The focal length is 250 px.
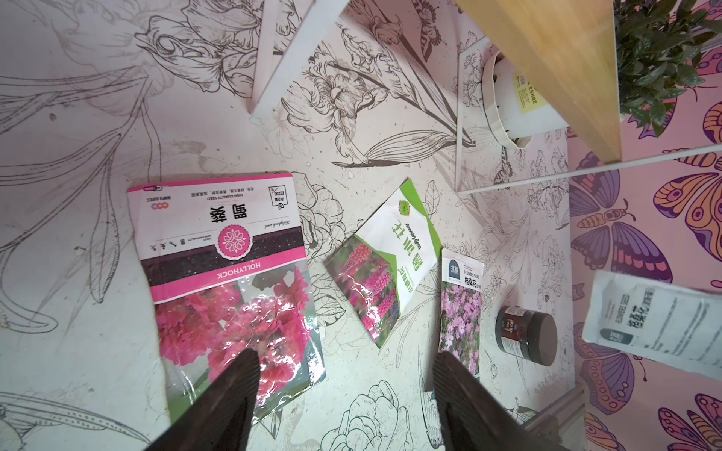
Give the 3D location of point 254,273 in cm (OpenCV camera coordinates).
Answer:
(-7.2, 3.8, 19.3)

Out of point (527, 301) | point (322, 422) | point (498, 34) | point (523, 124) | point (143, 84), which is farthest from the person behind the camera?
point (527, 301)

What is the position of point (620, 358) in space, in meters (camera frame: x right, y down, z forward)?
(0.601, 0.284, 0.559)

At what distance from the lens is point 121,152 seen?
0.157 metres

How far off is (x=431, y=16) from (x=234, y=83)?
0.304 metres

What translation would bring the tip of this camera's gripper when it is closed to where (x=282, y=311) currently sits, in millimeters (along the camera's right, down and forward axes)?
(-54, 18, 110)

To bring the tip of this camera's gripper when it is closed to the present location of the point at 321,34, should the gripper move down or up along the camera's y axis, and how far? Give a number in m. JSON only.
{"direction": "up", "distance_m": 0.133}

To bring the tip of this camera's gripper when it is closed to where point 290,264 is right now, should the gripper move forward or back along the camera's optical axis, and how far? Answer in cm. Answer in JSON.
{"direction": "forward", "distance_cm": 11.7}

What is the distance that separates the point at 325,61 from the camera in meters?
0.247

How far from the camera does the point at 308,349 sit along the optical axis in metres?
0.217

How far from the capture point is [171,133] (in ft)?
0.567

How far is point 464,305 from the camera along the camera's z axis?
1.115 ft

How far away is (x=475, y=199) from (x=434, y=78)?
0.175 m

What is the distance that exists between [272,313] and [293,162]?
0.119 m

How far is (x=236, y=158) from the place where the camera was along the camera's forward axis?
196 millimetres

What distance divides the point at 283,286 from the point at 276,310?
0.018m

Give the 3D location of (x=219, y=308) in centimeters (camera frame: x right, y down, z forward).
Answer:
(-9.1, 5.8, 17.9)

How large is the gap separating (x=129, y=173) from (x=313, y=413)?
0.221 metres

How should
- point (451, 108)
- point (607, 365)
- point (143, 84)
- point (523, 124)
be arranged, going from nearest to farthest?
point (143, 84) → point (451, 108) → point (523, 124) → point (607, 365)

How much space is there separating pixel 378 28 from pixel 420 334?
0.338m

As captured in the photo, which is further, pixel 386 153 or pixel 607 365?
pixel 607 365

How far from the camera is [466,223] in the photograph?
1.212 feet

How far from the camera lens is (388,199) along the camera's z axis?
284 mm

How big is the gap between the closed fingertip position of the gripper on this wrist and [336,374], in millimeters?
162

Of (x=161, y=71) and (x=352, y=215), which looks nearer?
(x=161, y=71)

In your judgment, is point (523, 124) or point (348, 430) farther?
point (523, 124)

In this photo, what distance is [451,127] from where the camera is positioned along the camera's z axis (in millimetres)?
361
